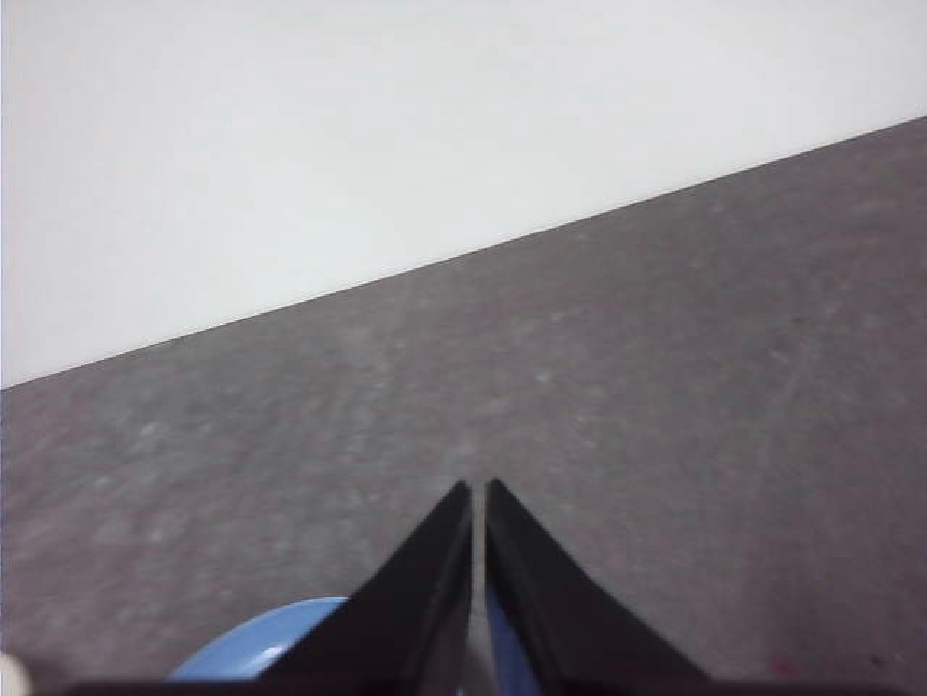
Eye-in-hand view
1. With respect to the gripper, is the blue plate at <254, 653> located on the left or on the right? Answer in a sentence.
To reach the blue plate at <254, 653>, the hand has to go left.
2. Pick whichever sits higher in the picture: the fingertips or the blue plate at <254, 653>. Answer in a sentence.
In the picture, the fingertips appear higher than the blue plate at <254, 653>.
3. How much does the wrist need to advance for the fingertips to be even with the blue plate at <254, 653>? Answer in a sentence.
Depth-wise, along the approach, the blue plate at <254, 653> lies in front of the fingers by 174 millimetres.
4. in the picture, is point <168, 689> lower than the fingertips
Yes.
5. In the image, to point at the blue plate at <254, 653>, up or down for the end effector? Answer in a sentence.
Aiming the end effector at the blue plate at <254, 653> requires, in the camera image, a move down.
